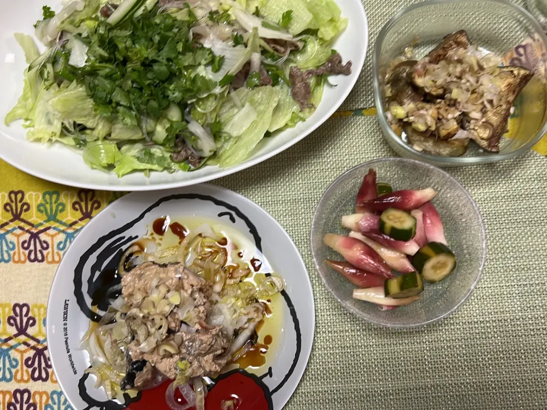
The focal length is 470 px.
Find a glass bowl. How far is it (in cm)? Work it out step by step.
Pixel: (454, 231)
Edges: (322, 197), (478, 279)
Span in the image = sqrt((478 - 322)^2 + (279 - 197)^2) = 176 px
Physical span: about 12.8 cm
Depth = focal length * physical span / span in the image = 470 * 12.8 / 176 = 34.2 cm
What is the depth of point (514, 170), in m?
0.357
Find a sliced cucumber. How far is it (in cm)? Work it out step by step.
Pixel: (434, 261)
Edges: (412, 259), (455, 263)
Span in the image = sqrt((455 - 412)^2 + (263 - 259)^2) = 43 px
Physical span: about 3.0 cm
Depth = focal length * physical span / span in the image = 470 * 3.0 / 43 = 32.8 cm
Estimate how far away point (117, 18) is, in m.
0.313
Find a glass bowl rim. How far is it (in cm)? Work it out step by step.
Pixel: (429, 168)
Edges: (323, 194), (475, 285)
Span in the image = sqrt((475 - 323)^2 + (285 - 194)^2) = 177 px
Physical span: about 12.7 cm
Depth = focal length * physical span / span in the image = 470 * 12.7 / 177 = 33.7 cm
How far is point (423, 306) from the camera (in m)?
0.345
